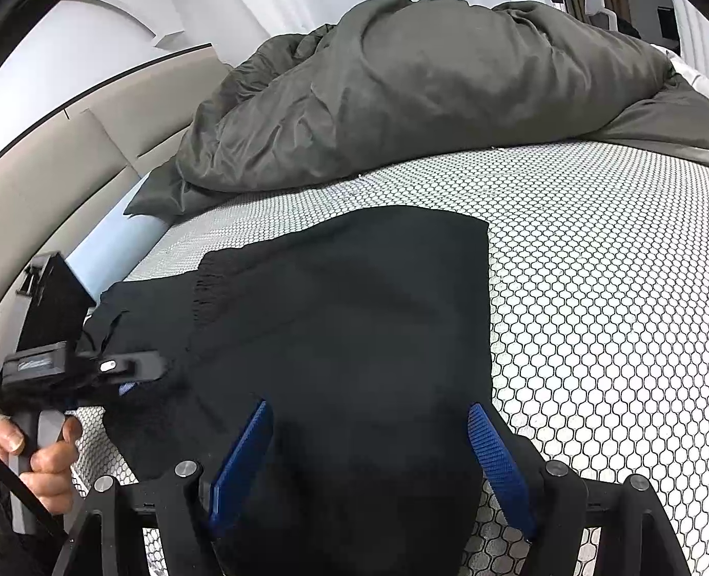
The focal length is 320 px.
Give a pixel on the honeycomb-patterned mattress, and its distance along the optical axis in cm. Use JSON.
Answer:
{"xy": [612, 279], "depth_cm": 18.2}

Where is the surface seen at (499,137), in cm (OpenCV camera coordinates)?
(22.1, -24.3, 42.2)

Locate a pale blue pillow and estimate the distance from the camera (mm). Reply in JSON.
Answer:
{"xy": [115, 238], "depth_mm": 678}

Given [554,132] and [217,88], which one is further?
[217,88]

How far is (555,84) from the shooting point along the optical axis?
32.2 cm

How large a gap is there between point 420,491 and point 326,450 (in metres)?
0.054

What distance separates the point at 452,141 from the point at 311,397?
0.452 m

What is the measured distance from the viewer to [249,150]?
0.632 metres

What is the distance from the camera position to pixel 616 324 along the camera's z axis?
15.5 centimetres

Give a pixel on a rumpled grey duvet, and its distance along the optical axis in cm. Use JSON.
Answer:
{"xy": [433, 84], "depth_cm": 40.5}

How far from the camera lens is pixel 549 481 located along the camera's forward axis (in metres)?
0.058

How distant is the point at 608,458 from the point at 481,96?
18.46 inches

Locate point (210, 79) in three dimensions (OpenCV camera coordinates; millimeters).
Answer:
(-878, -1298, 1481)

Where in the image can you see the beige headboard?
[23, 202]

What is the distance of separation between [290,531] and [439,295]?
6.72 inches

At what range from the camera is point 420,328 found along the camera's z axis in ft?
0.637

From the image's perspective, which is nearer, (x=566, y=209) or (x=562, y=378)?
(x=562, y=378)

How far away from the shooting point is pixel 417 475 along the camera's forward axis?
13.0 cm

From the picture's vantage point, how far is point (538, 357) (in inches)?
6.52

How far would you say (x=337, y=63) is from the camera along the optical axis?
0.487 meters

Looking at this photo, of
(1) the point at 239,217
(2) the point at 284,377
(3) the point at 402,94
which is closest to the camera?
(2) the point at 284,377
